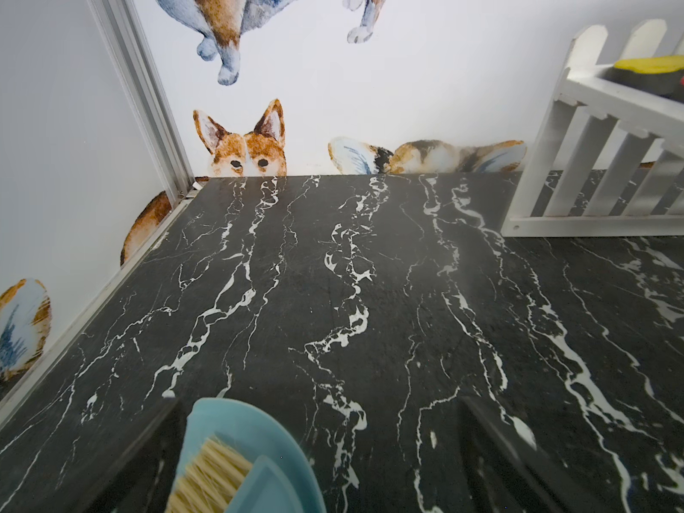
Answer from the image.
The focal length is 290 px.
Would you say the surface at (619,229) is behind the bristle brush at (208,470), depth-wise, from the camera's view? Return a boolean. true
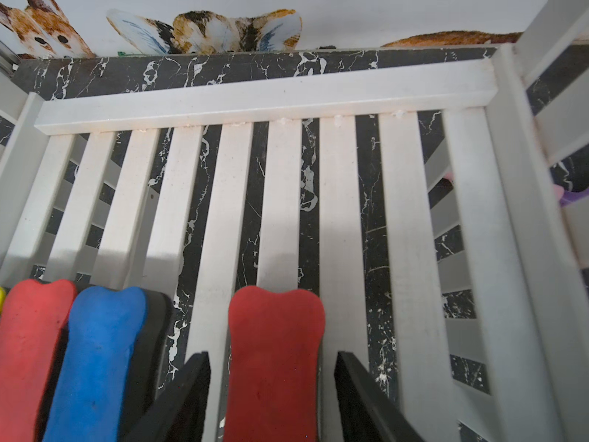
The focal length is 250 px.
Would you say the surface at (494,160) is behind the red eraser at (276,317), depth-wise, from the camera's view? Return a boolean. true
